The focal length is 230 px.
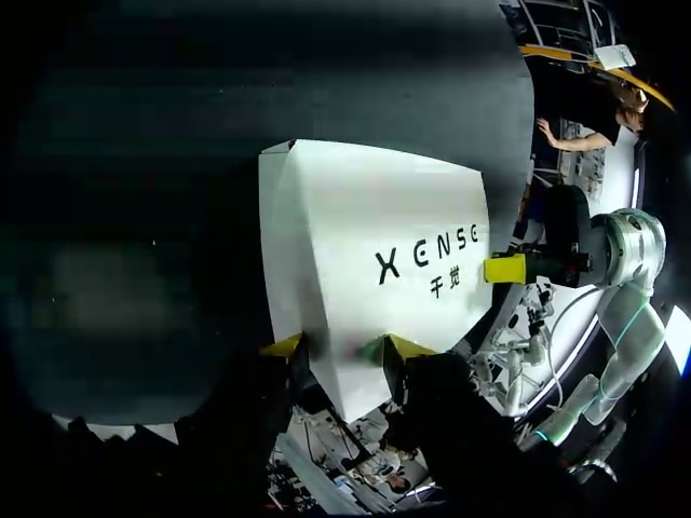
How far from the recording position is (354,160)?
9.0cm

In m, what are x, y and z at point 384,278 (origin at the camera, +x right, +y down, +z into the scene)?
(0.017, 0.012, 0.104)

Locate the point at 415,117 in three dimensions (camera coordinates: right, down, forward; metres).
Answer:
(0.057, -0.116, 0.163)

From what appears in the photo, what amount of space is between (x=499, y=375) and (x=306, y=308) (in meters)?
2.417

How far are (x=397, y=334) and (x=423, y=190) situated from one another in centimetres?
8.1

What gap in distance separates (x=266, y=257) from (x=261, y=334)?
0.072 m

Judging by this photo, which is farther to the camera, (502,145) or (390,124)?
(502,145)

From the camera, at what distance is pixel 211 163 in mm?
96

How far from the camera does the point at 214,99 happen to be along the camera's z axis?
0.081 meters

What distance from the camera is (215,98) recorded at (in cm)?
8.2

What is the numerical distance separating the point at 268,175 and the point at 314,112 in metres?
0.054

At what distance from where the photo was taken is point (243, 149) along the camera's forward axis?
4.08 inches

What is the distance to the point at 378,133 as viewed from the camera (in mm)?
150

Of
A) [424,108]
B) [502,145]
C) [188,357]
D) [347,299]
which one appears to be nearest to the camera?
[347,299]

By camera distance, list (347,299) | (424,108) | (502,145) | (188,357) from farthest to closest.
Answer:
1. (502,145)
2. (424,108)
3. (188,357)
4. (347,299)

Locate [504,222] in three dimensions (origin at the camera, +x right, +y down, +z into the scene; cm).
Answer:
(36.2, -7.2, 43.2)

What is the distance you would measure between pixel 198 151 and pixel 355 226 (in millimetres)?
89

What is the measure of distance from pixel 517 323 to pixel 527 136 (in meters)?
4.067

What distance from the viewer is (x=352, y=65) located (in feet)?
0.374

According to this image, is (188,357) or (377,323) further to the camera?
(188,357)

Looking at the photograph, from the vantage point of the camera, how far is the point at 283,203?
92 millimetres

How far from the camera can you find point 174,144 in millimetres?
79
